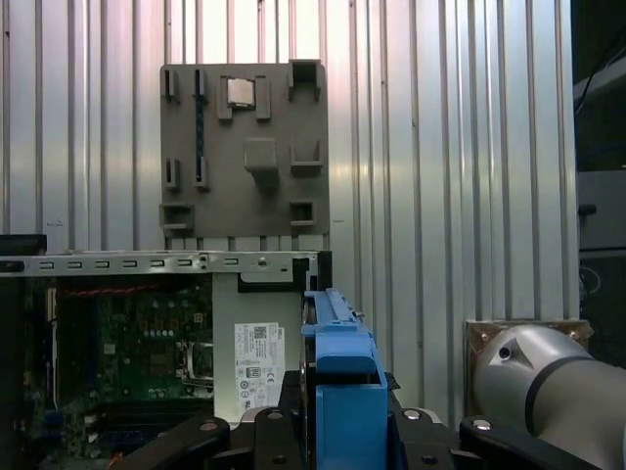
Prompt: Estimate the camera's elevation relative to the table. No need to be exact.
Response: 49 centimeters

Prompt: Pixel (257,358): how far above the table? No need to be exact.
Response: 16 centimeters

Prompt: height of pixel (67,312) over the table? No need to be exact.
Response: 7 centimeters

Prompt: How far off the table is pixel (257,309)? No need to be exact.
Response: 16 centimeters

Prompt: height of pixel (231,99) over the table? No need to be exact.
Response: 2 centimeters

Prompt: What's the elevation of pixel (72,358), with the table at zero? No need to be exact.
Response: 7 centimeters

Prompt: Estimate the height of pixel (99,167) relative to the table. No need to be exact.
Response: 0 centimeters

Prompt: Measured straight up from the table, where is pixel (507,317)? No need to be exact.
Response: 0 centimeters

